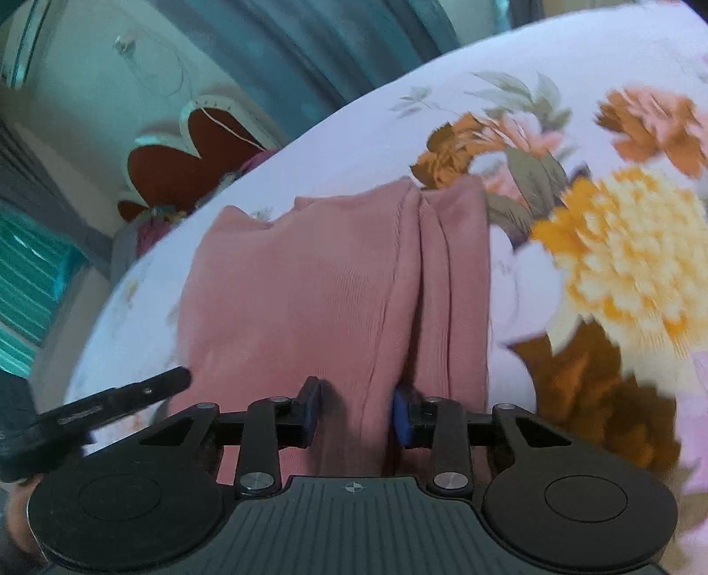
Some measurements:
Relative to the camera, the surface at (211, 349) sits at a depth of 8 inches.
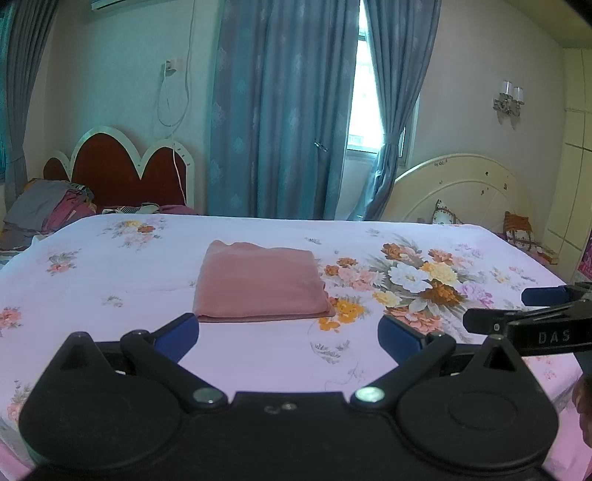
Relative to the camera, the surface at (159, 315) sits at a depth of 17 inches.
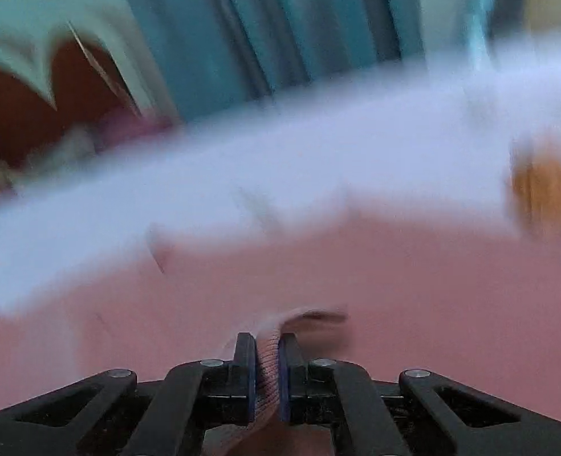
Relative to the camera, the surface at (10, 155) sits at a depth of 62 inches.
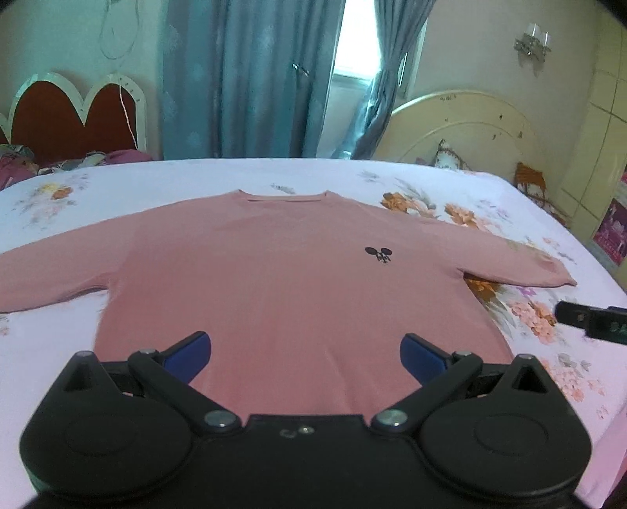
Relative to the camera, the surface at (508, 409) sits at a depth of 2 inches.
